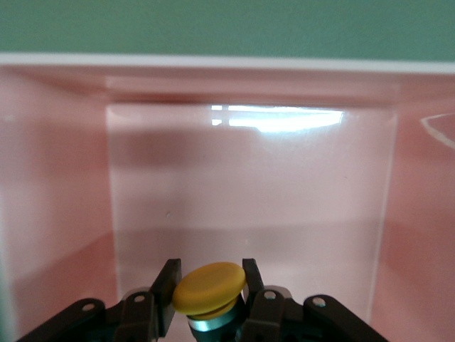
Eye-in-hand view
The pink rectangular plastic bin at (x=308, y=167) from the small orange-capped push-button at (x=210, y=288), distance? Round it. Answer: Close to 0.12 m.
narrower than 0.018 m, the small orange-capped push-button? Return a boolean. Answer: False
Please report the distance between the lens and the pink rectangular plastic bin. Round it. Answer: That's 0.21 m.
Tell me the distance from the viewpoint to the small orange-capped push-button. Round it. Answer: 0.13 m from the camera.
